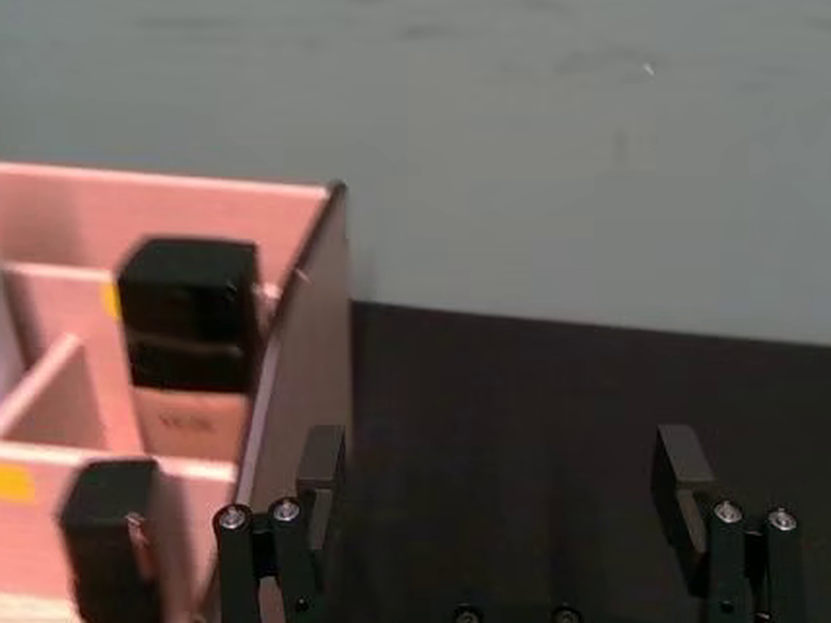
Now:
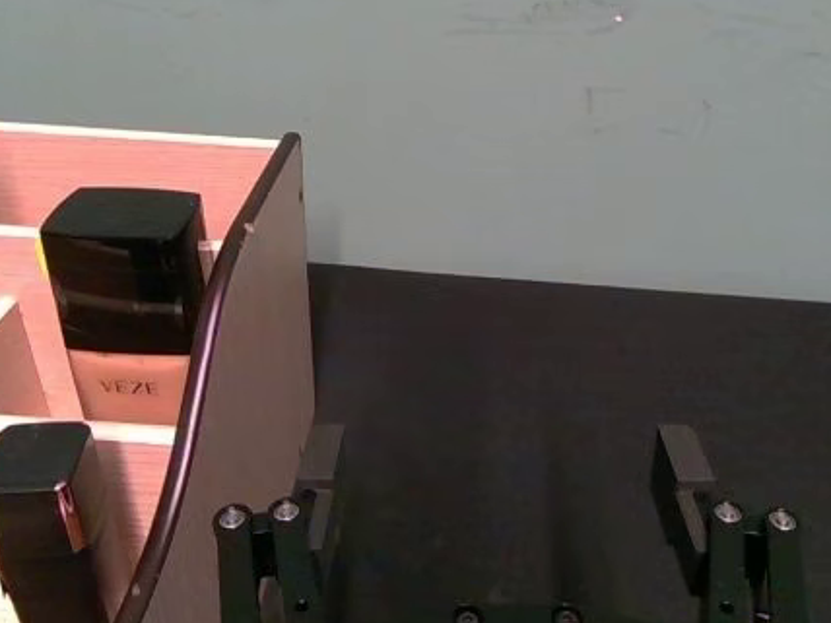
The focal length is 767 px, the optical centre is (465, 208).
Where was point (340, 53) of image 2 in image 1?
[379, 100]
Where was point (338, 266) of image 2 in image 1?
[376, 304]
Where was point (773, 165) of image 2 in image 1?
[798, 210]
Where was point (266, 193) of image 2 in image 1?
[315, 239]
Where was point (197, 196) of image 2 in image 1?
[253, 245]
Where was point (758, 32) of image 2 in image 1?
[782, 82]
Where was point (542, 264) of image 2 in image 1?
[571, 304]
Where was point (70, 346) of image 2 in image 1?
[137, 384]
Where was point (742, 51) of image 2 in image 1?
[767, 100]
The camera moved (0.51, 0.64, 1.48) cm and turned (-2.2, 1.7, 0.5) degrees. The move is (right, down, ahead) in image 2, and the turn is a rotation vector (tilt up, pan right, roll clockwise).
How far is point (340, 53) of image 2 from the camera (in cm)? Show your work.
Match in image 1: (379, 100)
Lens distortion: small
With the camera's turn undone = (379, 100) rotated by (2.2, -1.7, -0.5) degrees = (354, 70)
Parallax in y = 70 - 53 = 17 px
Pixels from centre = 70 - 208 = -138 px
Depth = (focal length · move down - pixels from centre · move ahead) / parallax = (767 · 0.64 - (-138) · 1.48) / 17 = (490.88 - (-204.24)) / 17 = 695.12 / 17 = 40.9 cm
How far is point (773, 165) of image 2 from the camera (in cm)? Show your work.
Match in image 1: (798, 210)
Lens distortion: small
With the camera's turn undone = (798, 210) rotated by (2.2, -1.7, -0.5) degrees = (771, 178)
Parallax in y = 178 - 165 = 13 px
Pixels from centre = 178 - 208 = -30 px
Depth = (focal length · move down - pixels from centre · move ahead) / parallax = (767 · 0.64 - (-30) · 1.48) / 13 = (490.88 - (-44.4)) / 13 = 535.28 / 13 = 41.2 cm
